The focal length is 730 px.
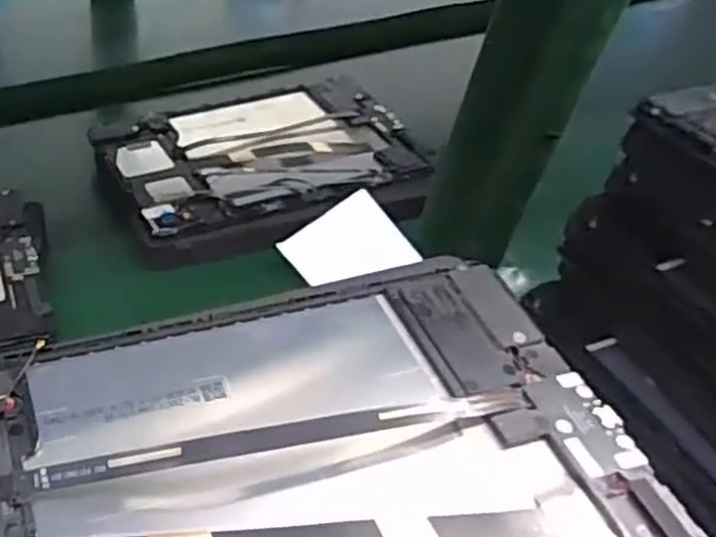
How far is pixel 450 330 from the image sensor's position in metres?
0.267

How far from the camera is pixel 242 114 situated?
24.78 inches

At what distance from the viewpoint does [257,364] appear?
0.791 feet

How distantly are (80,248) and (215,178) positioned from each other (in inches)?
4.46

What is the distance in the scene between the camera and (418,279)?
284mm

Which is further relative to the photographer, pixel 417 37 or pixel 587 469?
pixel 417 37

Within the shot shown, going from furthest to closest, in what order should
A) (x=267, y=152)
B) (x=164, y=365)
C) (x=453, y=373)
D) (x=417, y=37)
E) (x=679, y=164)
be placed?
1. (x=417, y=37)
2. (x=267, y=152)
3. (x=679, y=164)
4. (x=453, y=373)
5. (x=164, y=365)

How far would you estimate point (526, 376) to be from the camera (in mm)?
260

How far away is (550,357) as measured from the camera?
26.7 centimetres

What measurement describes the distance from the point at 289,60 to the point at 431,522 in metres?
0.584

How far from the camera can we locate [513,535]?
21.7cm

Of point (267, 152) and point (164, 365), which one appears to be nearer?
point (164, 365)

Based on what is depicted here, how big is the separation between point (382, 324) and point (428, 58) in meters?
0.488

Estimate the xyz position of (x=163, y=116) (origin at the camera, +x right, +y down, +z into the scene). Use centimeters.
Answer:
(-16.1, -12.2, 59.6)

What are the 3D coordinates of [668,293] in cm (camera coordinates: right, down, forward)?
(13.9, 1.6, 39.7)

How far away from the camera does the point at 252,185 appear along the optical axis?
21.71 inches

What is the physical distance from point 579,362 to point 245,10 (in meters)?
1.486

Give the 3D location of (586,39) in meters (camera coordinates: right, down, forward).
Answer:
(0.102, -0.106, 0.416)

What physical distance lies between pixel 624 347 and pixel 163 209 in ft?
0.967

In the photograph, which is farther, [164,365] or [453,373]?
[453,373]

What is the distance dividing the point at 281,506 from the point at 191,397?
0.046 m

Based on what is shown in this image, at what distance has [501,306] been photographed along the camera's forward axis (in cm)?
28.3

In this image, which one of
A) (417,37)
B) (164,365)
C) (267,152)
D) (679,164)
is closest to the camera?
(164,365)
